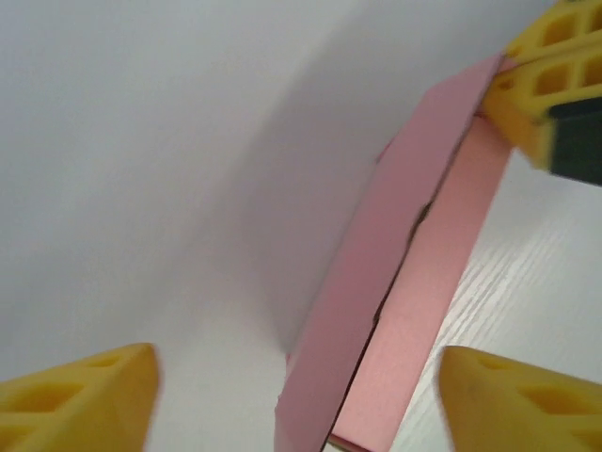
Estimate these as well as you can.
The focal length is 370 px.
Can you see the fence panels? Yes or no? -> no
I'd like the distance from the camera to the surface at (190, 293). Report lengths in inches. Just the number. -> 10
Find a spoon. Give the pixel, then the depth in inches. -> spoon not visible
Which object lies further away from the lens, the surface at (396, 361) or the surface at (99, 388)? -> surface at (396, 361)
